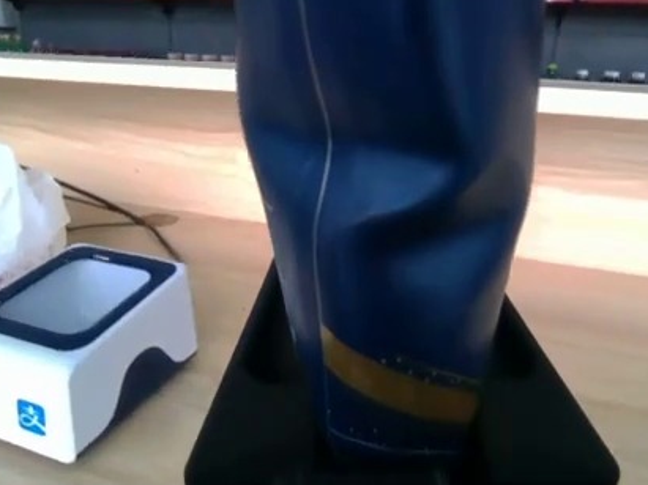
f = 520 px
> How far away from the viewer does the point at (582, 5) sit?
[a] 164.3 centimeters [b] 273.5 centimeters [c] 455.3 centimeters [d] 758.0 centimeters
a
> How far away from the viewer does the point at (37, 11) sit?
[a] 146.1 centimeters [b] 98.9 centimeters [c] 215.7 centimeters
c
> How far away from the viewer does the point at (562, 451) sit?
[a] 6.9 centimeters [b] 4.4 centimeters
a
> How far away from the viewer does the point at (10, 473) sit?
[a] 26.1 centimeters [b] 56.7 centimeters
a
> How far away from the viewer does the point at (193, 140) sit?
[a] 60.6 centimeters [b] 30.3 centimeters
a
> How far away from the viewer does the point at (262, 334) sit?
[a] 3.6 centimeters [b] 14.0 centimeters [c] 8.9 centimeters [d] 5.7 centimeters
c
